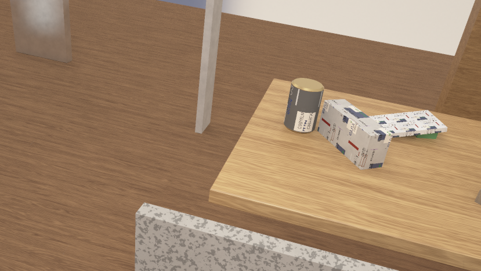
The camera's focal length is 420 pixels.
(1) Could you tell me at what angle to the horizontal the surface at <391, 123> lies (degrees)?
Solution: approx. 11°
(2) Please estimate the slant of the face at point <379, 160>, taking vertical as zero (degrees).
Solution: approx. 0°
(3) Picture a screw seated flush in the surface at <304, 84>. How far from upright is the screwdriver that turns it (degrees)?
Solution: approx. 0°
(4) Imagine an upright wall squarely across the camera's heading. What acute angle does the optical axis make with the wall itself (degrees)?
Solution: approx. 62°
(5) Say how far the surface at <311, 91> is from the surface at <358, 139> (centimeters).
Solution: approx. 15cm
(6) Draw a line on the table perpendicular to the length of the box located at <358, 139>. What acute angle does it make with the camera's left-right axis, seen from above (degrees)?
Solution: approx. 26°
